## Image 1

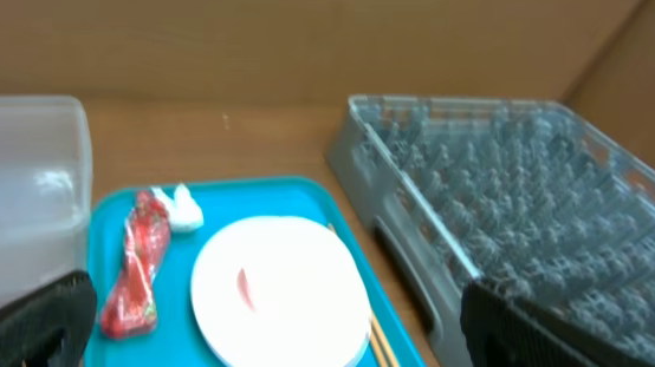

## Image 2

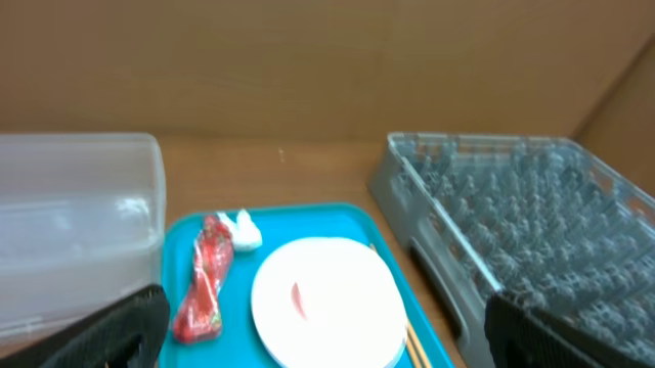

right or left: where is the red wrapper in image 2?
Left

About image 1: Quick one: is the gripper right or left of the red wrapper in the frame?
Right

